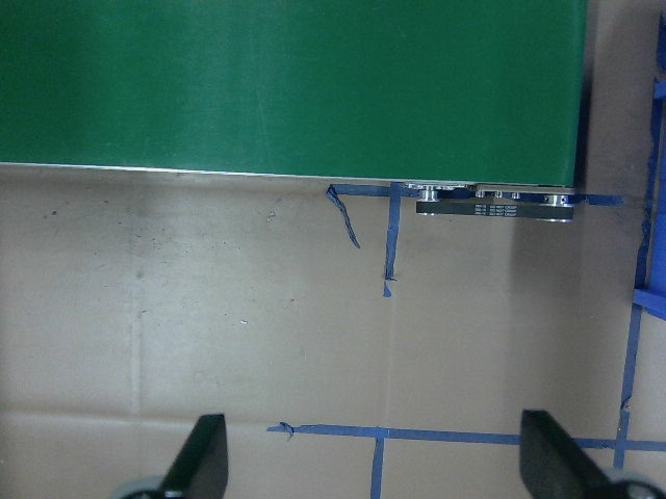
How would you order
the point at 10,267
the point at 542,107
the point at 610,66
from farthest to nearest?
the point at 10,267, the point at 610,66, the point at 542,107

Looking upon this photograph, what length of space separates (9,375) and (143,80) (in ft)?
1.09

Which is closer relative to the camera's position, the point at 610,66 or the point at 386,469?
the point at 610,66

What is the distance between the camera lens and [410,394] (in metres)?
0.48

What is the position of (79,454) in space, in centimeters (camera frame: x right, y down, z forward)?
(-26.3, 21.1, 49.6)

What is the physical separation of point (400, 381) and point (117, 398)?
0.936 ft

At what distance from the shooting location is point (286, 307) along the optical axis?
0.47 metres

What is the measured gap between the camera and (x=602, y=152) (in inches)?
17.73

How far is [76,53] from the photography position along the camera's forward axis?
15.29 inches

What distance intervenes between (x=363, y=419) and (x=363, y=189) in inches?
8.98

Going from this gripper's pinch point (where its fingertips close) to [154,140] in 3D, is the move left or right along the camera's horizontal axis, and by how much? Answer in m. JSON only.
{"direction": "left", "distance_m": 0.158}

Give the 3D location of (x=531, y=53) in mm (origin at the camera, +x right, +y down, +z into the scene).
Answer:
(154, -154, 380)

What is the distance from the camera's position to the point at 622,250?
45.9 cm

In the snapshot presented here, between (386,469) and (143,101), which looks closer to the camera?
(143,101)

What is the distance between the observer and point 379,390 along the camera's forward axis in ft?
1.57

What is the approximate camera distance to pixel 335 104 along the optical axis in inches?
15.21

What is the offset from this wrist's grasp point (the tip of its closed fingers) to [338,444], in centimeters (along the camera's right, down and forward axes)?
(-0.8, 13.9, 32.7)

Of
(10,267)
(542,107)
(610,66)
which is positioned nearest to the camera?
(542,107)

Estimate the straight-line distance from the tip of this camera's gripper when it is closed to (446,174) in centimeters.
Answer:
26.8

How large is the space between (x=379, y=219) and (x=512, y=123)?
14.5 centimetres

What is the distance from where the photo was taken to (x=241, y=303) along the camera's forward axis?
18.70 inches

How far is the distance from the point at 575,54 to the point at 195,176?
13.57 inches

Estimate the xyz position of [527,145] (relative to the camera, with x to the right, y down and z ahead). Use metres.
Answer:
(0.153, -0.083, 0.385)

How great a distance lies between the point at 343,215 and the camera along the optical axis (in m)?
0.46

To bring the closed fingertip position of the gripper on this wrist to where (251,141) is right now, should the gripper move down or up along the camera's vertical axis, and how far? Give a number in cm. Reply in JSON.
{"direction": "up", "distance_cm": 14.4}

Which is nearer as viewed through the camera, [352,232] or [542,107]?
[542,107]

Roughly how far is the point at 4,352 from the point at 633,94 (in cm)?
65.9
